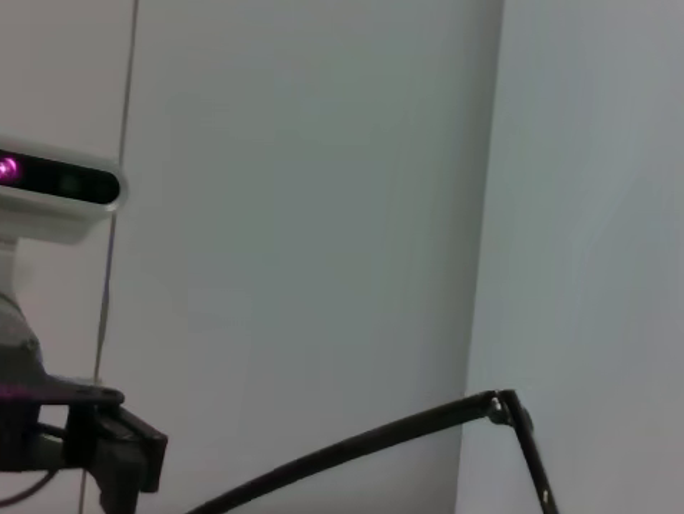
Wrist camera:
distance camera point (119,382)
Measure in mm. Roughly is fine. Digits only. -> 853
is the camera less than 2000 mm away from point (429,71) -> yes
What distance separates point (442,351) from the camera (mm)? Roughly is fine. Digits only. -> 984
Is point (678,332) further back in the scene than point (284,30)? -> no
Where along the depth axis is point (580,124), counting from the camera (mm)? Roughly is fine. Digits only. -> 813
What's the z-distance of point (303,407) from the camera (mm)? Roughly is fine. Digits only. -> 929
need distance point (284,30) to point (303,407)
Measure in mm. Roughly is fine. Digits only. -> 391
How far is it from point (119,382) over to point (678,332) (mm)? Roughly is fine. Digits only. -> 513
